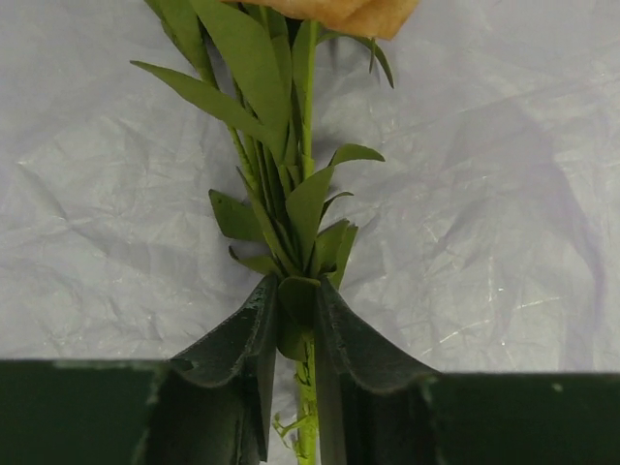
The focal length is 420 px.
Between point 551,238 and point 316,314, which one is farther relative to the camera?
point 551,238

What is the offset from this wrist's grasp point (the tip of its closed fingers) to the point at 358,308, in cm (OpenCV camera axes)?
(2.3, 0.9, 0.3)

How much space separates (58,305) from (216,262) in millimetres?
56

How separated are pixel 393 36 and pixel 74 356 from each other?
0.151 m

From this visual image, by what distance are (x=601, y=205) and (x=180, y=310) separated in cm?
15.8

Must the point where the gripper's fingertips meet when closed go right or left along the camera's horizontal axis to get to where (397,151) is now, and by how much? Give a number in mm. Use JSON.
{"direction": "right", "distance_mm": 35}

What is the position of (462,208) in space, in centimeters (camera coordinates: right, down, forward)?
(5.5, -0.9, 15.2)

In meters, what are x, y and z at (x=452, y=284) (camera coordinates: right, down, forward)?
(0.052, 0.019, 0.155)

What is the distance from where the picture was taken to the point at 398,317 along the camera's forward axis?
0.154 metres

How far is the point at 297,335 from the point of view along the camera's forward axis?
13.8 centimetres

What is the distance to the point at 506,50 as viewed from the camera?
0.145m

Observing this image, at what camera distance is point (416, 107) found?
0.475 feet

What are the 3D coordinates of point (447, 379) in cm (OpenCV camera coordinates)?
(1.1, 1.2, 3.4)

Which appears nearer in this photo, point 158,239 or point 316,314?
point 316,314

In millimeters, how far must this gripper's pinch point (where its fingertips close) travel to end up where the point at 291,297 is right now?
17

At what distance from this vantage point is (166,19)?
0.125 m

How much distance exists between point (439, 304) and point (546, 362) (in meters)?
0.051

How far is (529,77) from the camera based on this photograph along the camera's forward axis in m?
0.147

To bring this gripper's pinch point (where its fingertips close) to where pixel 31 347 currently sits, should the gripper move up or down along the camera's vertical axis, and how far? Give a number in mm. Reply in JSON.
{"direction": "down", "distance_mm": 21}

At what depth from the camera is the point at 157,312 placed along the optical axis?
0.476 ft

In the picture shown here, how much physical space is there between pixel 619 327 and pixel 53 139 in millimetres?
215

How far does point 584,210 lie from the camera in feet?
0.510

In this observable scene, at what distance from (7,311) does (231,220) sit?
83mm

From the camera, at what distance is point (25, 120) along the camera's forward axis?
130 mm
